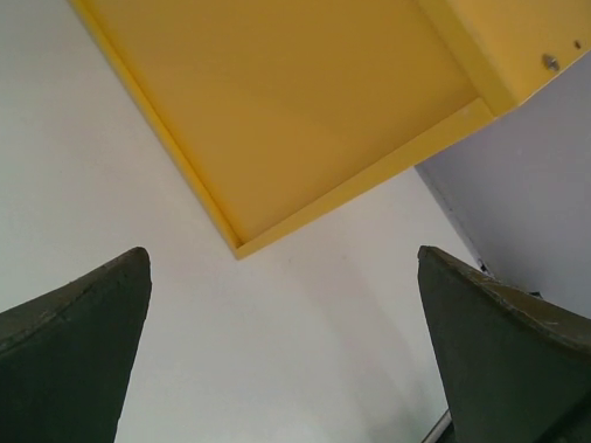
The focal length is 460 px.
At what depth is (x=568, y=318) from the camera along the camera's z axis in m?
0.089

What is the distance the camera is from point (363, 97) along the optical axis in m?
0.247

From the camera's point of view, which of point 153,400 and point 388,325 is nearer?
point 153,400

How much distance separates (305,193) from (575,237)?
43.0 centimetres

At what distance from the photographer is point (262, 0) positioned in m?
0.268

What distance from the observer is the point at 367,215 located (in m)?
0.568

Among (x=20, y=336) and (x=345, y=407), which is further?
(x=345, y=407)

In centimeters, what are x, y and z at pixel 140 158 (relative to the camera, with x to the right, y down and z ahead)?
(-15.9, -6.5, 46.2)

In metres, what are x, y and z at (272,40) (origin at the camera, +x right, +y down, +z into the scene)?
(-0.014, -0.113, 0.279)

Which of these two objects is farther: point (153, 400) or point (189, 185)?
point (189, 185)

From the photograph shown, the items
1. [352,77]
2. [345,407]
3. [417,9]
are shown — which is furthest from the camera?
[345,407]

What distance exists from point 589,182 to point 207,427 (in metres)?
0.499

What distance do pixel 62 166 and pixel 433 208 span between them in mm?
456

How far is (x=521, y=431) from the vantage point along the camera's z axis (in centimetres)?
8.6

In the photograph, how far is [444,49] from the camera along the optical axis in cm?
19.7

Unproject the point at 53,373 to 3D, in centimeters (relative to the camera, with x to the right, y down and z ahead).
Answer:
(-4.7, 3.0, 8.9)

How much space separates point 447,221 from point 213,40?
424 mm

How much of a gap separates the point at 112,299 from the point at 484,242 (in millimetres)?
660

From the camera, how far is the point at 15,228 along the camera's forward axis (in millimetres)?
396

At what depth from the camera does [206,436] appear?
423 mm

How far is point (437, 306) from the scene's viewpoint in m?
0.132

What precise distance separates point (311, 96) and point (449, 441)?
43.3 cm

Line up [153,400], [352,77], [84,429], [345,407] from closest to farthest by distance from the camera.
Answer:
[84,429]
[352,77]
[153,400]
[345,407]
